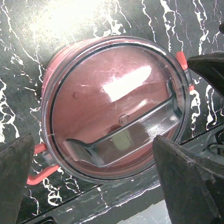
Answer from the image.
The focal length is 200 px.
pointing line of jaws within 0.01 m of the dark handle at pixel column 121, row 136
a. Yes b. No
b

